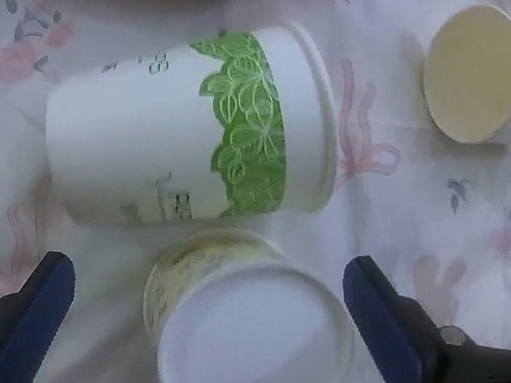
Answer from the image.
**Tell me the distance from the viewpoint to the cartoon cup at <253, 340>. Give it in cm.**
approximately 8.8 centimetres

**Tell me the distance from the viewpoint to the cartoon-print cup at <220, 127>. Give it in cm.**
approximately 10.0 centimetres

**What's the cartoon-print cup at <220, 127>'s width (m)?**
approximately 0.054 metres

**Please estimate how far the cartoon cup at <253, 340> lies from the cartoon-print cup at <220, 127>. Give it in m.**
approximately 0.058 metres

